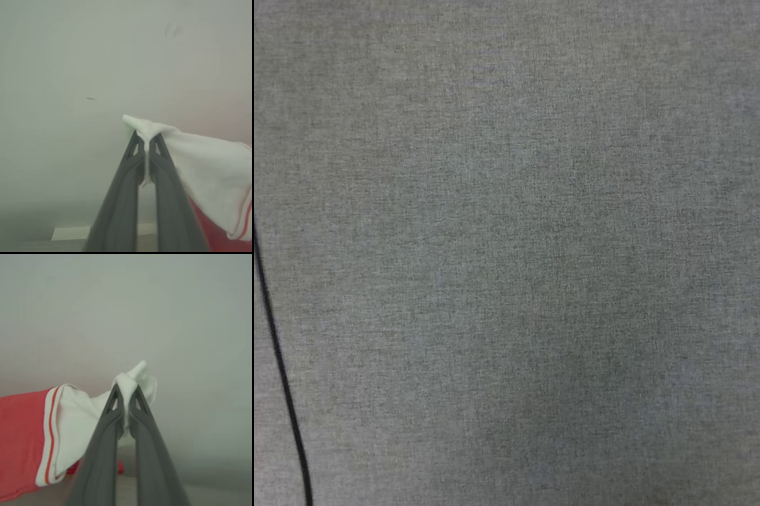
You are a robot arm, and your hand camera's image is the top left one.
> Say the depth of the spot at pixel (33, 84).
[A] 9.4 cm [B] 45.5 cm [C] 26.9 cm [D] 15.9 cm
C
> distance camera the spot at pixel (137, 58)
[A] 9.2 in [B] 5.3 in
A
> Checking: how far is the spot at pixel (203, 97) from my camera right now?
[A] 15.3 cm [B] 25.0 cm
B
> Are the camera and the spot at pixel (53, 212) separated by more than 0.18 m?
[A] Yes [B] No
A
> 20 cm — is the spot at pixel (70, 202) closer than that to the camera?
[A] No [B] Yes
A
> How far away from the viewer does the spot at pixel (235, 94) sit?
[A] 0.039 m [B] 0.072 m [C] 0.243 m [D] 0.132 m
C
